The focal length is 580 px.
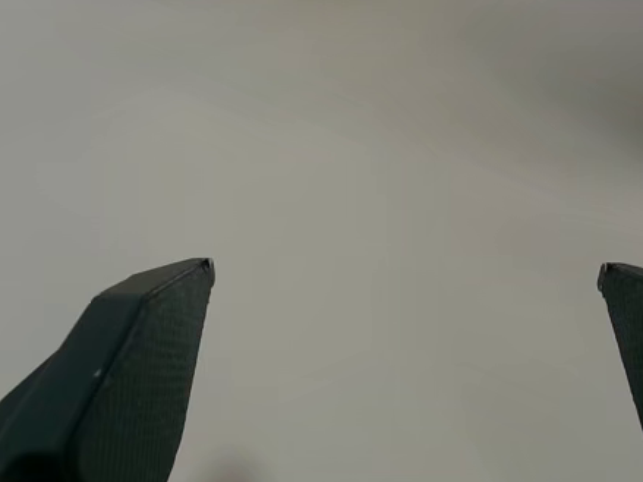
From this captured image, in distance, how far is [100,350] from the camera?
0.068m

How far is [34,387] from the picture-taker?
0.214ft

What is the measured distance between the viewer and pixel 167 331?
0.268 feet

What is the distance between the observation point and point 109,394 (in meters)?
0.065

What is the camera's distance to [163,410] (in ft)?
0.259

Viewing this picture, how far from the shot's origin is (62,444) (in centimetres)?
5.9
